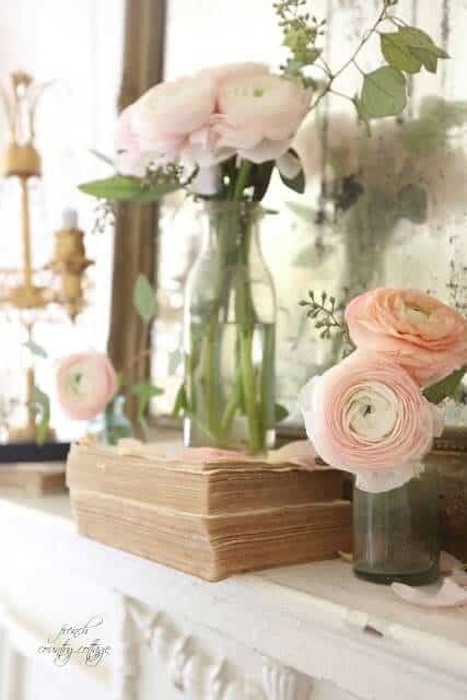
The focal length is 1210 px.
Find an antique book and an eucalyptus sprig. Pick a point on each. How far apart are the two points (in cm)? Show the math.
Antique book: pixel (207, 511), depth ≈ 76.7 cm
Eucalyptus sprig: pixel (328, 318), depth ≈ 80.2 cm
Offset across the image ≈ 14.7 cm
Depth offset = 80.2 - 76.7 = 3.5 cm
Total distance = sqrt(offset across the image^2 + depth offset^2) = sqrt(14.7^2 + 3.5^2) = 15.1 cm
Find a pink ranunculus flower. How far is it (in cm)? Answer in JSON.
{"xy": [370, 420], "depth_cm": 70.7}
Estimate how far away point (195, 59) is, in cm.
114.0
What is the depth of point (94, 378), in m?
1.014
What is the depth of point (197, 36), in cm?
113.8
